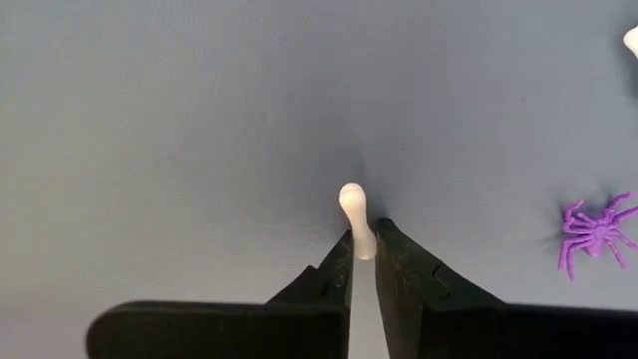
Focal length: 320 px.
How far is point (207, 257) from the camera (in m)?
0.104
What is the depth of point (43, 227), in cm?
9.8
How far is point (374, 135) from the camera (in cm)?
8.8
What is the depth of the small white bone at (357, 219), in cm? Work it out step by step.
Real size ≈ 2.3 cm
Opposite edges: (348, 183), (367, 260)
Size in pixels = √((367 - 348)² + (260 - 183)²) = 79 px
Distance from the camera = focal length × real size / size in pixels = 320 × 2.3 / 79 = 9.3 cm
